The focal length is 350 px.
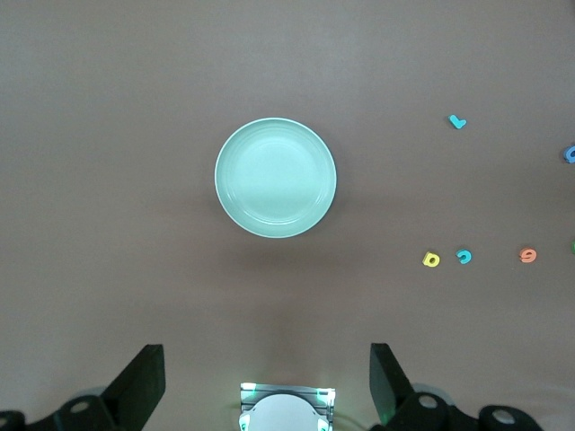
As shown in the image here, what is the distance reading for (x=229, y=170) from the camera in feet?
1.901

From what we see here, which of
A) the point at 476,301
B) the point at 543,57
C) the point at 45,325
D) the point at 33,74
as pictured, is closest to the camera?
the point at 543,57

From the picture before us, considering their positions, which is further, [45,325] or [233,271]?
[45,325]

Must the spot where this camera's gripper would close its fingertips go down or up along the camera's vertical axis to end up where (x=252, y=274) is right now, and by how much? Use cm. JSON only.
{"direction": "down", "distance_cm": 3.9}

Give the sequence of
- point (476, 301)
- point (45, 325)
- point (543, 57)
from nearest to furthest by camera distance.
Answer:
point (543, 57) < point (476, 301) < point (45, 325)

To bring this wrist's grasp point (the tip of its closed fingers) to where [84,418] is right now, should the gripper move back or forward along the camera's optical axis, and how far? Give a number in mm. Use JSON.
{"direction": "back", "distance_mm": 66}

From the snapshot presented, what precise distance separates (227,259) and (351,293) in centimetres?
23.7

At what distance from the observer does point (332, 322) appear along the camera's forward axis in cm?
66.6

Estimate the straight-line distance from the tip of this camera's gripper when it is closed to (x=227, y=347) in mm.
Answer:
574

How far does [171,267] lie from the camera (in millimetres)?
646

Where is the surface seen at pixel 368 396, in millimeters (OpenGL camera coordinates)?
(161, -364, -712)

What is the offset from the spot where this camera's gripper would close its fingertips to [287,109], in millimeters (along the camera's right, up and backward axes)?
(7, 240, -395)

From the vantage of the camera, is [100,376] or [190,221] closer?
[190,221]

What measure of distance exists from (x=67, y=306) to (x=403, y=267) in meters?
0.651

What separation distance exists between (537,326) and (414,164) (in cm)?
39.9

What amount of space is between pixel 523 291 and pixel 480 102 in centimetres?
35.2

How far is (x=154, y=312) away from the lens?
2.217ft

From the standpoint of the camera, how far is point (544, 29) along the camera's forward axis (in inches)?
20.13

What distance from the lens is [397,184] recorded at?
0.586 meters

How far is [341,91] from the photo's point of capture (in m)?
0.548

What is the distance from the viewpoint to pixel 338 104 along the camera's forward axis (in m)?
0.554

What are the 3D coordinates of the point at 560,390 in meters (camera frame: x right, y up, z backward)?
(0.537, -0.340, -0.689)

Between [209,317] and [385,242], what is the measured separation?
0.362 meters

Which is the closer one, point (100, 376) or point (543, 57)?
point (543, 57)

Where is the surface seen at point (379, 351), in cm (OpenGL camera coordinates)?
(3.6, -5.3, -14.0)

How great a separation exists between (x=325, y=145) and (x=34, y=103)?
486mm

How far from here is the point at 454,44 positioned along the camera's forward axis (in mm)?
522
